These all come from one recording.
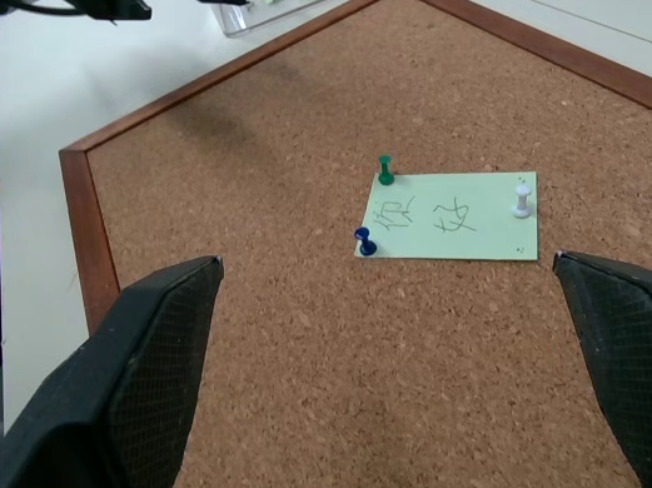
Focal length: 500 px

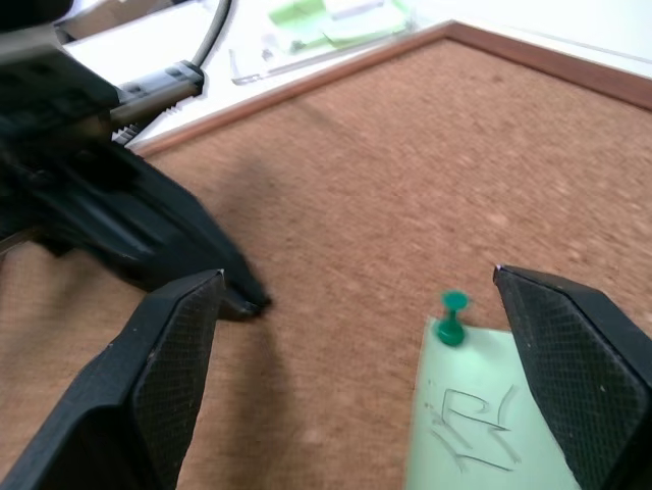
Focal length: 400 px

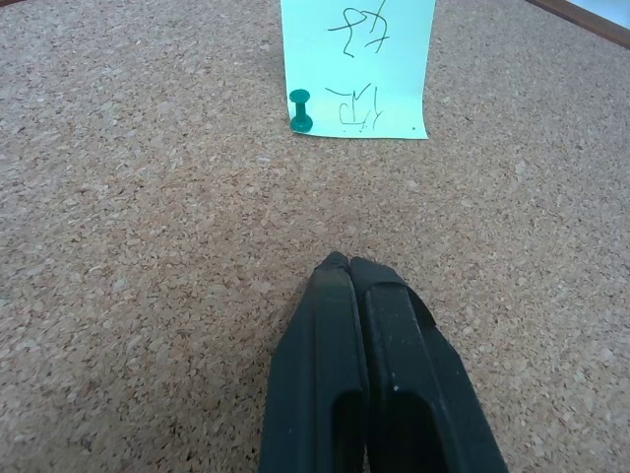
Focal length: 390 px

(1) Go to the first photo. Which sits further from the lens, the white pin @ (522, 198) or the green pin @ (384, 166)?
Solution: The green pin
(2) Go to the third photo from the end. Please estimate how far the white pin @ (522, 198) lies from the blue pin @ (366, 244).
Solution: 0.069 m
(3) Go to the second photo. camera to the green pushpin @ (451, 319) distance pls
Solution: 0.101 m
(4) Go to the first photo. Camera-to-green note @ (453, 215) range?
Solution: 0.217 m
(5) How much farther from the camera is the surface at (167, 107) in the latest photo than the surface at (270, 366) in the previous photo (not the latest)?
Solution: 0.022 m
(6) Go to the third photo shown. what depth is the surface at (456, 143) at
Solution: 0.146 m
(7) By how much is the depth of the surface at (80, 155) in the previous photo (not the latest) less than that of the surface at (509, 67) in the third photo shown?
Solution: 0.058 m
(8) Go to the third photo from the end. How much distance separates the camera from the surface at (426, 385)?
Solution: 0.173 m
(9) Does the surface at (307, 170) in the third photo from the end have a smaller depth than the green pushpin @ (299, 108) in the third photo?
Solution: No
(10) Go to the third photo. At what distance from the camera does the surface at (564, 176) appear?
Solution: 0.146 m
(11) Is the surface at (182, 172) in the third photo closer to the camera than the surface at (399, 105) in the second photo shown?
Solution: Yes
